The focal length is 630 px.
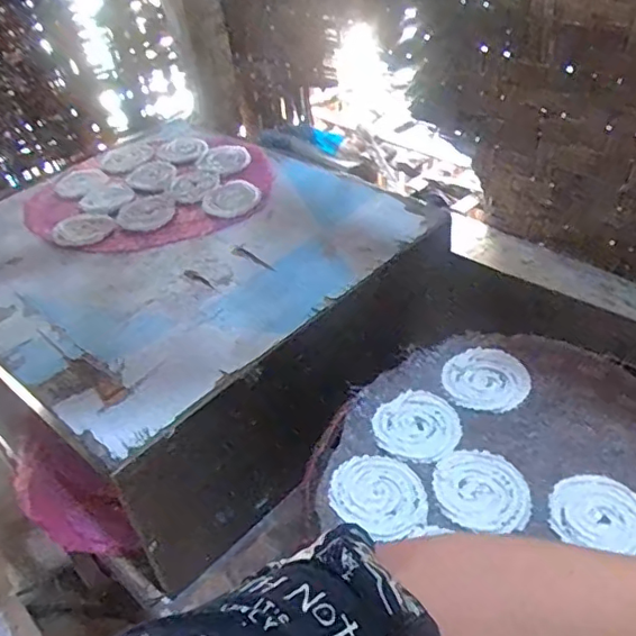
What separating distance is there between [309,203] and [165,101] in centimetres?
67.0

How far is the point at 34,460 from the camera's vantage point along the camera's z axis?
858mm

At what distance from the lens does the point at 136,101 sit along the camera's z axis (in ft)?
4.212

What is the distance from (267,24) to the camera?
1.228 m

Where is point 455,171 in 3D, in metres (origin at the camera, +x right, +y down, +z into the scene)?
(0.258, -0.275, 1.179)

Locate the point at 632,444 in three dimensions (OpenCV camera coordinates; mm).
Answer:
(281, 113, 563)

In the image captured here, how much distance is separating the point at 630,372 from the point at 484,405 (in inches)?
6.08

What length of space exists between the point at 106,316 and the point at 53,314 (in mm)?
67

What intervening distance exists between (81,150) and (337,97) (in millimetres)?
578

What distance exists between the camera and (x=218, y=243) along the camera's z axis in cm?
83.5

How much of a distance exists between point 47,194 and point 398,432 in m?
0.701

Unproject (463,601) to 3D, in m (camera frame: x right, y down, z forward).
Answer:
(0.068, 0.132, 0.292)

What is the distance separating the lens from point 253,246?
82.3cm

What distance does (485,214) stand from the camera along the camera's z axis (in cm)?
106.0

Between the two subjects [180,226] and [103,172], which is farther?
[103,172]

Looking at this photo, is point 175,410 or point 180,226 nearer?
point 175,410

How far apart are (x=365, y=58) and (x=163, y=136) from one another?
536 millimetres

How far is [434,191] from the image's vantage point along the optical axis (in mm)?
1146

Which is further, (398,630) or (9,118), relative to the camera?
(9,118)

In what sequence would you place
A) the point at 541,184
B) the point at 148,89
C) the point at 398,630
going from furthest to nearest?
the point at 148,89
the point at 541,184
the point at 398,630

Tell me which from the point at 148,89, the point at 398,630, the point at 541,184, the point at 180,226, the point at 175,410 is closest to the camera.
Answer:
the point at 398,630

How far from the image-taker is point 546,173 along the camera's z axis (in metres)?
0.938

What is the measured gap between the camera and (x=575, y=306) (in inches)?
27.66
